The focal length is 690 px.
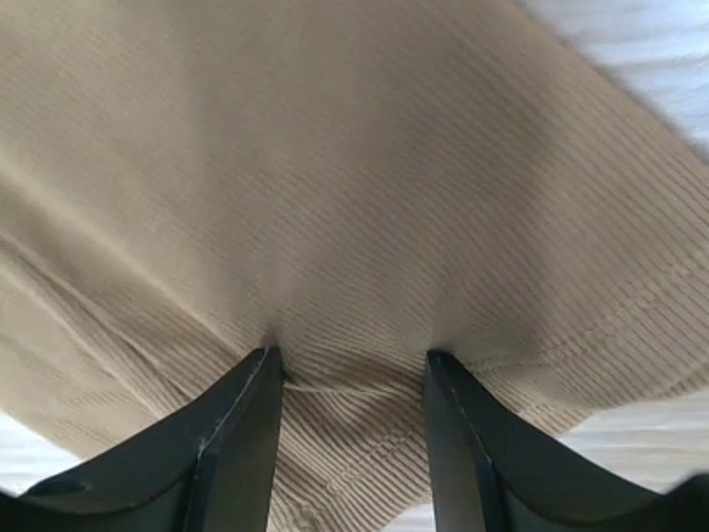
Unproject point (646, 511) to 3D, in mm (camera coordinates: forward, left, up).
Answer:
(41, -18, -15)

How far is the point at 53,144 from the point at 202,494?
3.55 inches

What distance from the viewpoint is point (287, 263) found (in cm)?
14.2

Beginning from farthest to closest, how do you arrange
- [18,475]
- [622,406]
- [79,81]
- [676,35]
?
1. [18,475]
2. [622,406]
3. [79,81]
4. [676,35]

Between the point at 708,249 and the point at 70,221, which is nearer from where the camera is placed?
the point at 708,249

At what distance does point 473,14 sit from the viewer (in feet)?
0.376

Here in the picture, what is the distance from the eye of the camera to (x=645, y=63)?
114 millimetres

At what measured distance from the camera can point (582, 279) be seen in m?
0.131

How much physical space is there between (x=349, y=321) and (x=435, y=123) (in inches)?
1.79

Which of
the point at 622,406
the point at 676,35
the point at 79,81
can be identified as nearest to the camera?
the point at 676,35

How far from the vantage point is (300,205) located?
0.447 feet

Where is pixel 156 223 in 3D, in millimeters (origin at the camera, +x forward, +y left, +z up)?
(144, 41, 9)

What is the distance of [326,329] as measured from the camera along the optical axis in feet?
0.484

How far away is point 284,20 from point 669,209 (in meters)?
0.077

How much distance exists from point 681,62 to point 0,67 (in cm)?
12.5

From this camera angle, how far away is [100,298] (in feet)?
0.516

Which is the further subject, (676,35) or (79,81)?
(79,81)

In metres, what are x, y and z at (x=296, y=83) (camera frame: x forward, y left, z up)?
(0.126, 0.011, 0.033)

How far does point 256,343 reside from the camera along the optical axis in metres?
0.154

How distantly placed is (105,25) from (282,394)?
0.082 metres

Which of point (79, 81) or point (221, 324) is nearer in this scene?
point (79, 81)

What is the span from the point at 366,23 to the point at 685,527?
3.93 inches

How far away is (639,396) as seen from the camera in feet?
0.472
